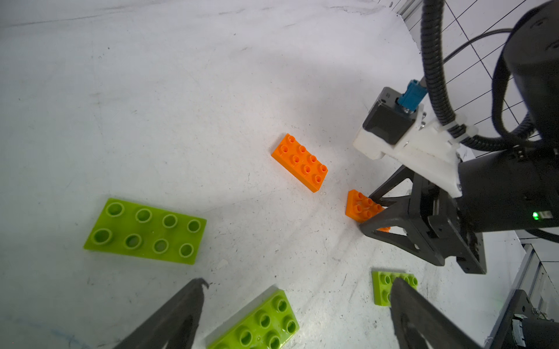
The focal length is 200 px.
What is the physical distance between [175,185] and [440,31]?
0.19 metres

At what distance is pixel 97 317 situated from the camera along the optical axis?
0.12m

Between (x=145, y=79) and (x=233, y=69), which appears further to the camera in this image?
(x=233, y=69)

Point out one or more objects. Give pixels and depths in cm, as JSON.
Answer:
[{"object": "lime-green brick", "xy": [256, 323], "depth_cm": 14.6}]

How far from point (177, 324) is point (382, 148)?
0.533 ft

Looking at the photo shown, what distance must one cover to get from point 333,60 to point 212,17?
0.20m

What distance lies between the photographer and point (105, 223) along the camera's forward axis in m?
0.12

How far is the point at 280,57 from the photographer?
0.899ft

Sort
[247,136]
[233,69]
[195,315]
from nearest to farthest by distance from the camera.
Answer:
1. [195,315]
2. [247,136]
3. [233,69]

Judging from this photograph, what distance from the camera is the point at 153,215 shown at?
0.446ft

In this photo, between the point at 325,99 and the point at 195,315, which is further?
the point at 325,99

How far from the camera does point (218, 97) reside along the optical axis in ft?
0.67

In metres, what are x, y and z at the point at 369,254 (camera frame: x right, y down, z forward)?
(0.097, 0.088, 0.231)

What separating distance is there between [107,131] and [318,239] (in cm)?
20.2

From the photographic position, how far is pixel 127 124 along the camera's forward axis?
15.6cm

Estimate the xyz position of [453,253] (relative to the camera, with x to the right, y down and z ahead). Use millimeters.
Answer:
(134, 60, 158)

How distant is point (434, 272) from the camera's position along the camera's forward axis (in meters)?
0.28

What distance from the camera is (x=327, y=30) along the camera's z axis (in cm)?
36.4
